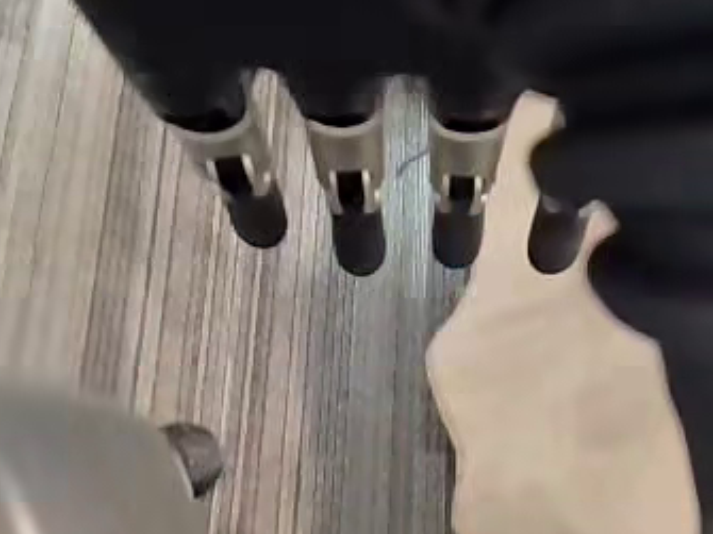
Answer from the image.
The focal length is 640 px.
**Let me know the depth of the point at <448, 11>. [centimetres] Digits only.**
6.6

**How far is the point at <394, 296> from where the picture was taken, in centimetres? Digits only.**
61.7

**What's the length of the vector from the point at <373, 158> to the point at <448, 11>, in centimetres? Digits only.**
7.4

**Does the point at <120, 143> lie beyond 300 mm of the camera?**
yep

